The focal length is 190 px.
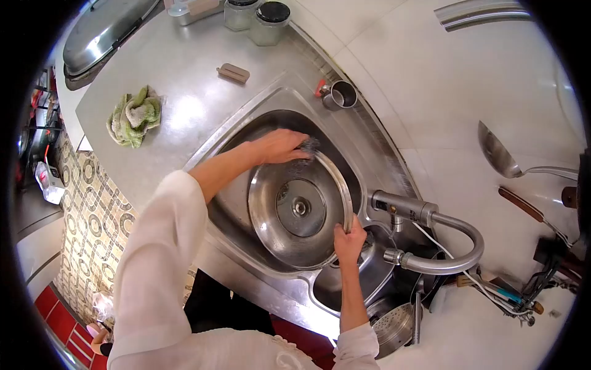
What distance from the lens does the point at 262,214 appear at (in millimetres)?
538

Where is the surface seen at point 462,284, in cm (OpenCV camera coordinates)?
(60.7, 33.3, 47.1)

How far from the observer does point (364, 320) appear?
0.339 m

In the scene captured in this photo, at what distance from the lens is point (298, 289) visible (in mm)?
504

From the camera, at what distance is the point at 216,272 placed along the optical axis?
0.418 metres

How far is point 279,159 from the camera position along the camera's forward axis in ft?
1.185

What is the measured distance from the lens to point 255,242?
1.892 ft

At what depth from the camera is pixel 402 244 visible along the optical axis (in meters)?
0.610

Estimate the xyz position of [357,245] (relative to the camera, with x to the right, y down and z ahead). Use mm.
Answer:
(112, 100, 372)

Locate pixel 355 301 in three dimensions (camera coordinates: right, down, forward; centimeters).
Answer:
(11.0, 22.1, 34.8)

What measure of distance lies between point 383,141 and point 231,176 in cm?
41.2

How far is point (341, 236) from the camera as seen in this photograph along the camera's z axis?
1.256 feet

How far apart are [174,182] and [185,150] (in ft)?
0.671

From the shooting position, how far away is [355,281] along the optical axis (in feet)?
1.205
